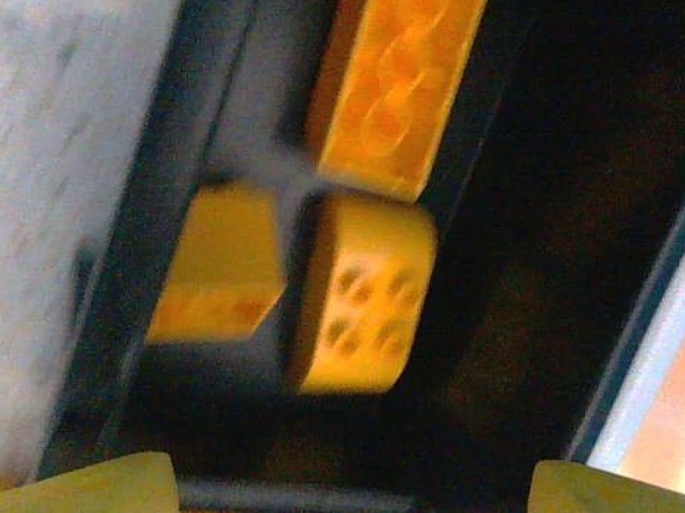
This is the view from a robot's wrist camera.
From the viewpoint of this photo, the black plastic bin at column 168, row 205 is 8.3 centimetres away.
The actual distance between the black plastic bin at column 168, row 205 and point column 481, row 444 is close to 11.8 centimetres.
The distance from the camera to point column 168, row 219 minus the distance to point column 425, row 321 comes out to -11.1 centimetres.
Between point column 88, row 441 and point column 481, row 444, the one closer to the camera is point column 88, row 441.
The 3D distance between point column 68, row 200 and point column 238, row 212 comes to 4.5 centimetres.
